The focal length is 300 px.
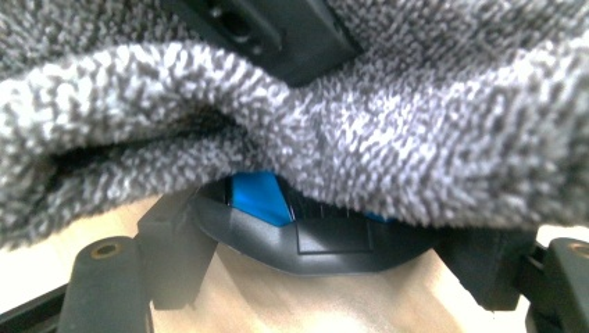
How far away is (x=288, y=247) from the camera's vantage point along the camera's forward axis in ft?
0.23

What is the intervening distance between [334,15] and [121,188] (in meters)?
0.05

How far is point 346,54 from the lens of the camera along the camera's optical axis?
5.5 cm

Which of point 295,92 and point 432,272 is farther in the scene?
point 432,272

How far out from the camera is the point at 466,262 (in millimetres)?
76

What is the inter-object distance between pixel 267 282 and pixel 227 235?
0.131ft

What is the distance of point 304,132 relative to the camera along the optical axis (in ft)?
0.18

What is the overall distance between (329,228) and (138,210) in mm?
77

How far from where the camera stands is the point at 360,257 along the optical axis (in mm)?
69

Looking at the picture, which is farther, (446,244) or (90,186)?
(446,244)

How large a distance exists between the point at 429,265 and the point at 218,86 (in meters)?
0.10

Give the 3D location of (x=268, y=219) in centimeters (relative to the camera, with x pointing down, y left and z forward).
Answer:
(1.3, 0.6, 7.4)

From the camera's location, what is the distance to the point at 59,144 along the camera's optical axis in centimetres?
4.4

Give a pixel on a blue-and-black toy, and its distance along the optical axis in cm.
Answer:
(299, 222), 7.3 cm

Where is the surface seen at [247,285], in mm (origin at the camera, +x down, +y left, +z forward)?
(40, 16, 102)

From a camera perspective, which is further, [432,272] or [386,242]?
[432,272]

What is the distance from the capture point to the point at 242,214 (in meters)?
0.07

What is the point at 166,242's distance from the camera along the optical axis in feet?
0.23
